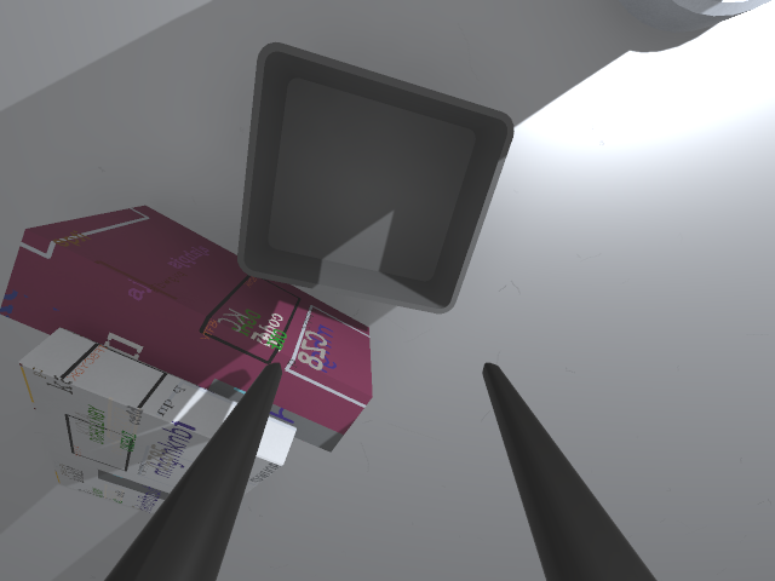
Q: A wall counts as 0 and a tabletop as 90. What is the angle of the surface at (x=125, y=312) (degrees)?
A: About 90°.
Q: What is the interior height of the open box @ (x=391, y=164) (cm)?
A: About 3.5 cm.
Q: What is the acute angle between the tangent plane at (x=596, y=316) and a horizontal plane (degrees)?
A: About 0°.
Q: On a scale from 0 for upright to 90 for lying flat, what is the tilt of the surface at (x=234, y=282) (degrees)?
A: About 0°.
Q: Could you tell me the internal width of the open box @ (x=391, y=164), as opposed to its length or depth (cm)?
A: About 7.3 cm.
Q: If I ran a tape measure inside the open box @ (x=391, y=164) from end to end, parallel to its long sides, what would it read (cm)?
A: About 8.3 cm.
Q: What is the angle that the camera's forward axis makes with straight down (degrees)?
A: About 21°.
